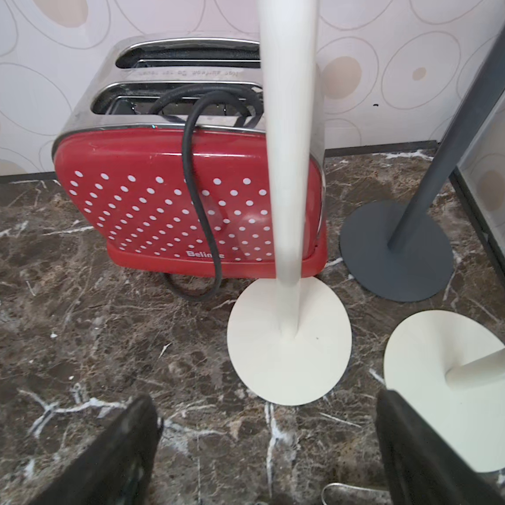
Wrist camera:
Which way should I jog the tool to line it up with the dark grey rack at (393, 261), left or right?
right
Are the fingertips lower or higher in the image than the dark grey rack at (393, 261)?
lower
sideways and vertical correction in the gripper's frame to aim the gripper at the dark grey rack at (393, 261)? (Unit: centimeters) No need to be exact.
right: 16 centimeters, down: 10 centimeters
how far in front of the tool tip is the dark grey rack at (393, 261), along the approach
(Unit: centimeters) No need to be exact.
around 26 centimeters
